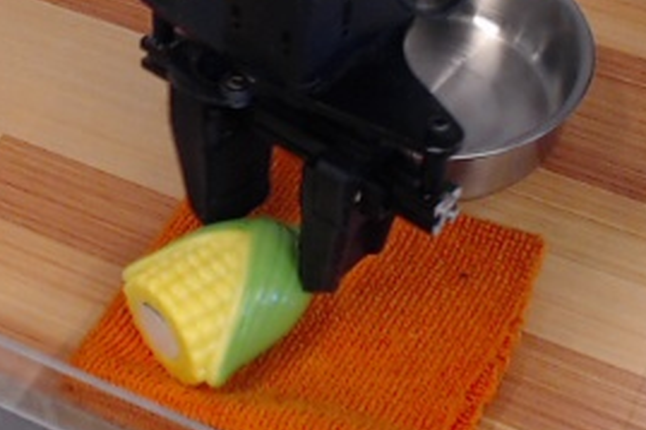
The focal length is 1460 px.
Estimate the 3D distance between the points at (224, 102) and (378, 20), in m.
0.050
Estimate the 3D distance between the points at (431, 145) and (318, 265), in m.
0.057
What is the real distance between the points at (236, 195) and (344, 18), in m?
0.082
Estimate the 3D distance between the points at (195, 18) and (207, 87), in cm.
1.9
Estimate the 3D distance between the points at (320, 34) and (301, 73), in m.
0.011
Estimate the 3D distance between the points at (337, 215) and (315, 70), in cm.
3.7
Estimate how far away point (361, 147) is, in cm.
35.6
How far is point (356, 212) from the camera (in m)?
0.362
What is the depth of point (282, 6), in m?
0.343
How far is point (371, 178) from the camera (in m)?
0.360
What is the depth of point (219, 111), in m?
0.386
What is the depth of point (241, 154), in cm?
40.7
